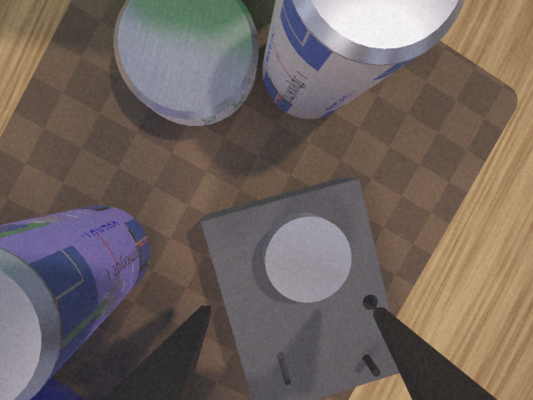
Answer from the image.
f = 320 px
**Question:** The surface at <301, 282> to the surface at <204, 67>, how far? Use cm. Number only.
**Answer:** 13.7

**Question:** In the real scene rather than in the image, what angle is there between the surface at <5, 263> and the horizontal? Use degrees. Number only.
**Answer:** 45

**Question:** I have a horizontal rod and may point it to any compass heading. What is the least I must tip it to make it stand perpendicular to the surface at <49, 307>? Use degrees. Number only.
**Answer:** 45

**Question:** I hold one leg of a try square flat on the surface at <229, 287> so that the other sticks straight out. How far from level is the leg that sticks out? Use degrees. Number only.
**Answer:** 90

